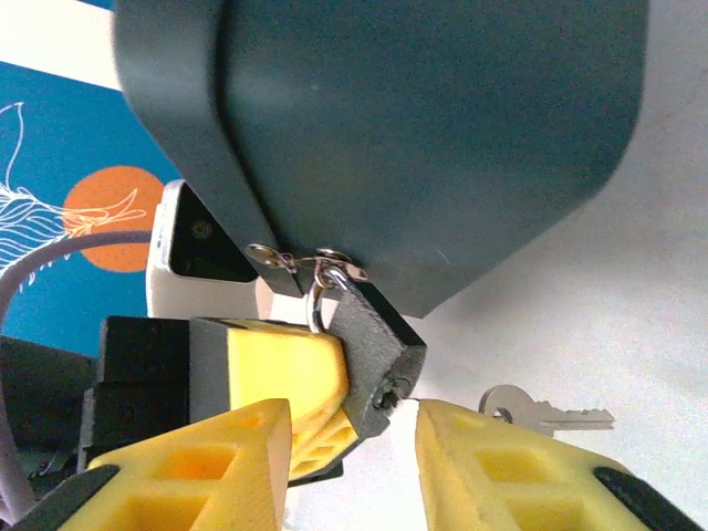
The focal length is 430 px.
Q1. How much distance separates the camera from the tin at 419,132?
A1. Approx. 6.6 cm

Q2. I'd like the distance from the camera to pixel 340,346.
A2. Approx. 11.9 cm

Q3. Which sits closer to the camera, the padlock at 376,345 or the table at 631,321, in this frame?
A3. The padlock

Q4. please estimate depth for pixel 604,239
A4. Approx. 14.5 cm

Q5. How far from the camera would you say pixel 676,141 is?
A5. Approx. 12.7 cm

